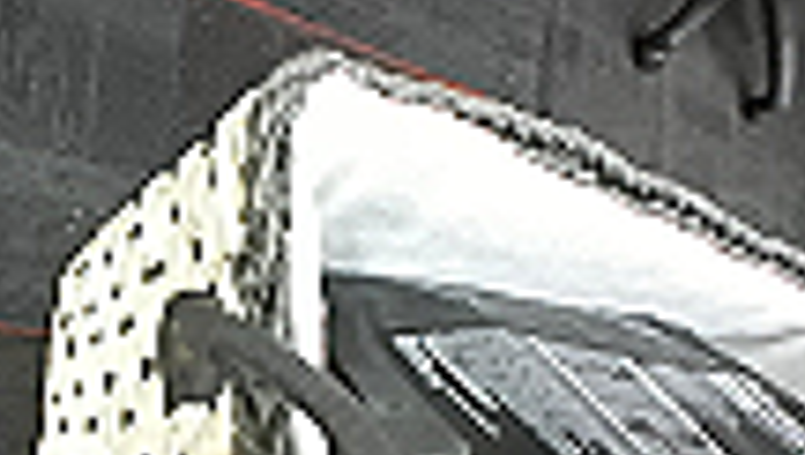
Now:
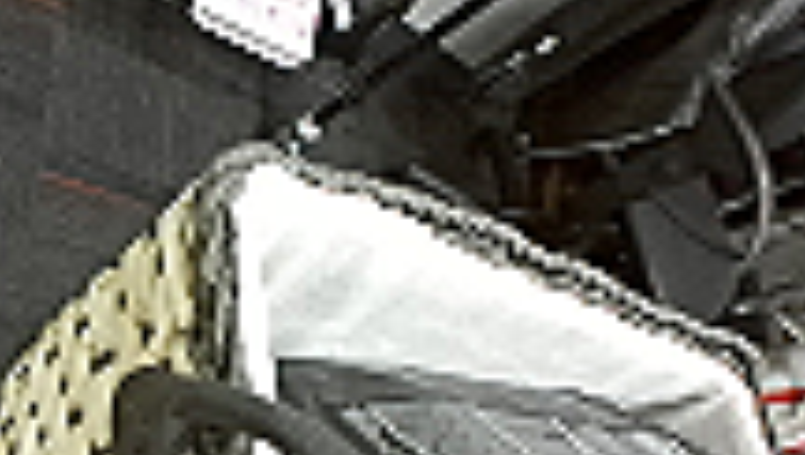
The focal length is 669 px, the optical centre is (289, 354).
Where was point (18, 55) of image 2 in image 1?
out of view
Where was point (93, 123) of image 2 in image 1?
out of view
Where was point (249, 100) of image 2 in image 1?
out of view
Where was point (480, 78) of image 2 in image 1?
out of view
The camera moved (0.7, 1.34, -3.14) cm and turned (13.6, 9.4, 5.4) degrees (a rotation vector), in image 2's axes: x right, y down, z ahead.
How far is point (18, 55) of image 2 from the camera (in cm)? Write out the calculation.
Same point in image 1: out of view, so can't triangulate
Estimated depth ≈ 86.2 cm
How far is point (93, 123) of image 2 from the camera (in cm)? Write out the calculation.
Same point in image 1: out of view, so can't triangulate
Estimated depth ≈ 91.1 cm
